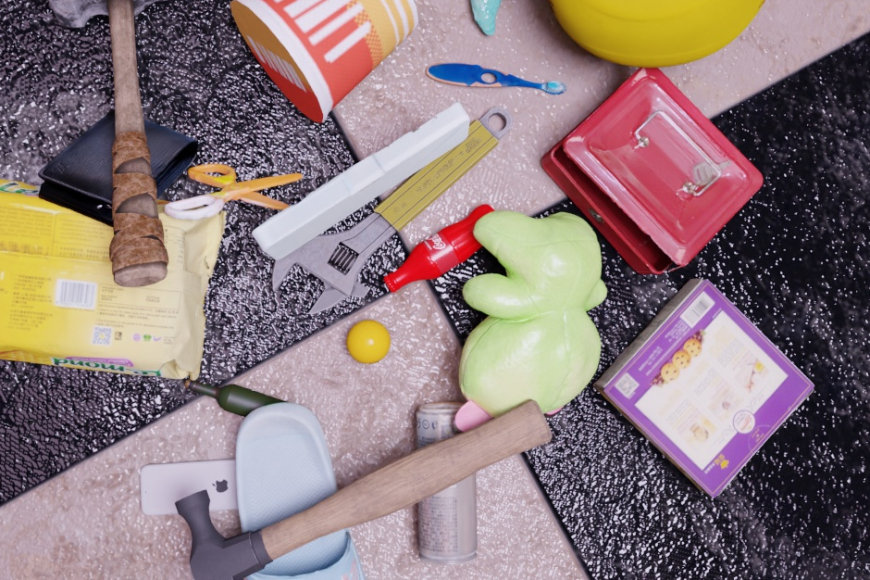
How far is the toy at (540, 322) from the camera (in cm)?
74.6
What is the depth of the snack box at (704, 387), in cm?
79.5
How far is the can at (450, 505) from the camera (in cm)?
76.4
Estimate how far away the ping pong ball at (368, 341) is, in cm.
77.0
